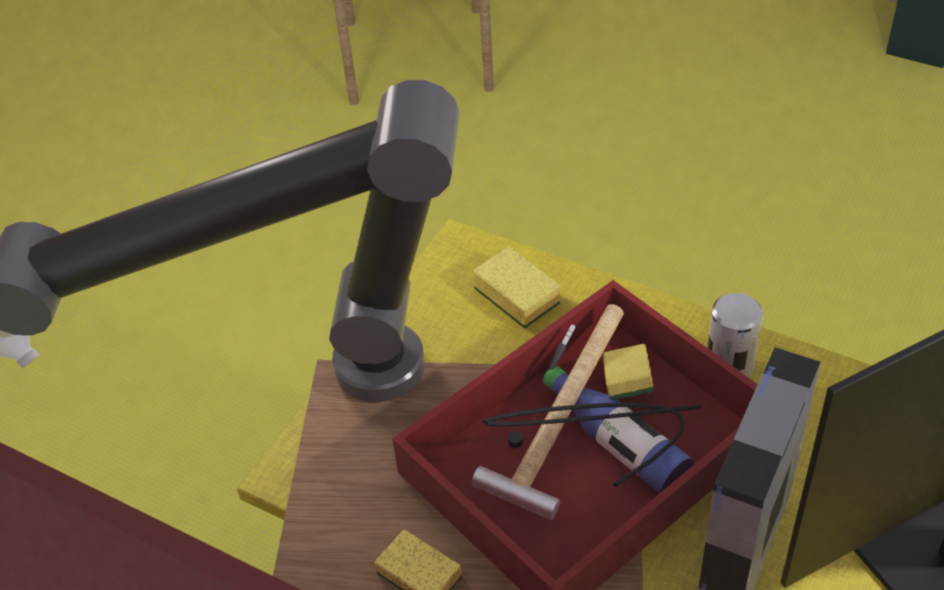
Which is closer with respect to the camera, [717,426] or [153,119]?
[717,426]

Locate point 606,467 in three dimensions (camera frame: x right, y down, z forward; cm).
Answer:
(17.6, 22.5, 166.2)

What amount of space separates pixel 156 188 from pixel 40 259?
1858 mm

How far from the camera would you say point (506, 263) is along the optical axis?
1872 millimetres

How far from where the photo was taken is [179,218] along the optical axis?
1.508 meters

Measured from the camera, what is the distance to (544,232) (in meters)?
3.174

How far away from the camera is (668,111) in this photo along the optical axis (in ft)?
11.371

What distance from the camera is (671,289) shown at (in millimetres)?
3022

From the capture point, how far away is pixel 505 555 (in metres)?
1.527

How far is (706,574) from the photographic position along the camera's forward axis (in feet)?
4.749

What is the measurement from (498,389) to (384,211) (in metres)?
0.328

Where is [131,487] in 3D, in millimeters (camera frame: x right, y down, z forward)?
(-727, 410, 2718)

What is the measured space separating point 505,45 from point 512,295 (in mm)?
2016

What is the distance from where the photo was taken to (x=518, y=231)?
318.3 cm

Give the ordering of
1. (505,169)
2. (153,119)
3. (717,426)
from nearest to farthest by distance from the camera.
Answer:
(717,426) < (505,169) < (153,119)

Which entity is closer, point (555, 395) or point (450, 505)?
point (450, 505)

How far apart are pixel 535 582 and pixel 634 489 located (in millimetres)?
213
